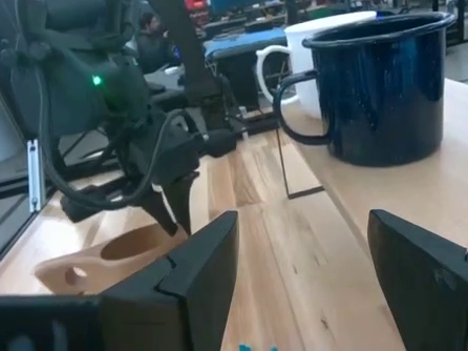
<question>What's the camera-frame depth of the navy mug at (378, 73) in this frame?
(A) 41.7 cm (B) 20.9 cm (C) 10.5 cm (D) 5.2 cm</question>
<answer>B</answer>
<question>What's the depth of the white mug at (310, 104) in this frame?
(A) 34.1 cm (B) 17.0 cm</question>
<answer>A</answer>
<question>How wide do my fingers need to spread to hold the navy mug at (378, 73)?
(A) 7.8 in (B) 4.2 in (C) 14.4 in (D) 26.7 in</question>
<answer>B</answer>
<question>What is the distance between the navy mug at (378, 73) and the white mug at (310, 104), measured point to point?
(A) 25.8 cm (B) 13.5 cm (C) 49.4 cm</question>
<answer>B</answer>
